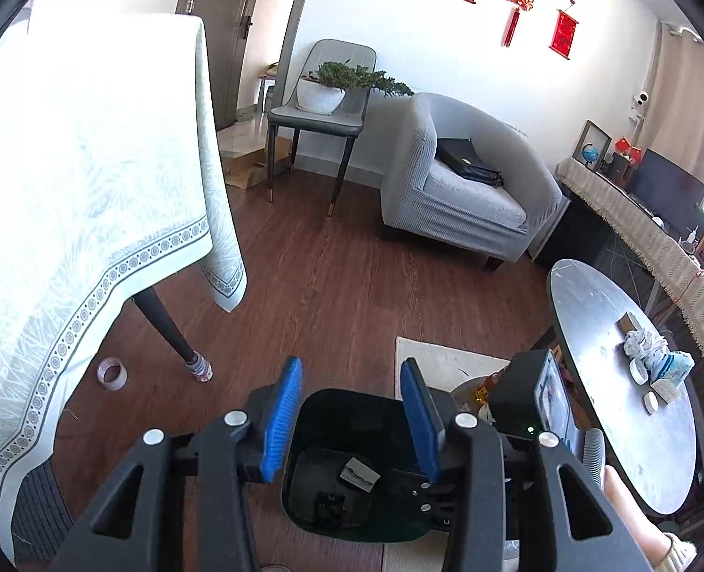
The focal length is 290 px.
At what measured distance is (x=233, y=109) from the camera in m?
2.05

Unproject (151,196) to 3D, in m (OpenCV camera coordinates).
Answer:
(-0.193, -0.088, 0.221)

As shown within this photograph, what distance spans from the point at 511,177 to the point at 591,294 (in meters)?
1.02

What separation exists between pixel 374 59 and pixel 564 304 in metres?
1.43

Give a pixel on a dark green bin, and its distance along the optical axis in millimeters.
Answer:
(344, 417), 460 millimeters

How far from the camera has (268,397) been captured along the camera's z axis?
90 mm

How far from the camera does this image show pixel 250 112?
2.38 metres

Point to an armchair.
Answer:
(456, 200)

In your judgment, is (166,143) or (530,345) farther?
(530,345)

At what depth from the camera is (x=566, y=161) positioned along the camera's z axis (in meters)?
1.29

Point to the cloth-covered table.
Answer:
[94, 191]

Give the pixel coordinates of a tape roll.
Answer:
(112,373)

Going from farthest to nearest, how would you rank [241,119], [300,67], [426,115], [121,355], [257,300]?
[241,119], [300,67], [426,115], [257,300], [121,355]

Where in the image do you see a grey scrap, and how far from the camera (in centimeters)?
[359, 474], 51.1 centimeters

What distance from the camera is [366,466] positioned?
1.798 ft

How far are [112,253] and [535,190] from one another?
1.33m

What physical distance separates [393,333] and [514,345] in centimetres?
49.9

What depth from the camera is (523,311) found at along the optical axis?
1.13 m

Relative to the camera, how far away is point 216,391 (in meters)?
0.61

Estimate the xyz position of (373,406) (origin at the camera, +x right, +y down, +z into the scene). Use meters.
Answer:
(0.034, 0.187, 0.423)

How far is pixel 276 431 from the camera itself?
79 millimetres

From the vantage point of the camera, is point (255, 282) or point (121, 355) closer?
point (121, 355)

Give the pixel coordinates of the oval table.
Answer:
[602,318]
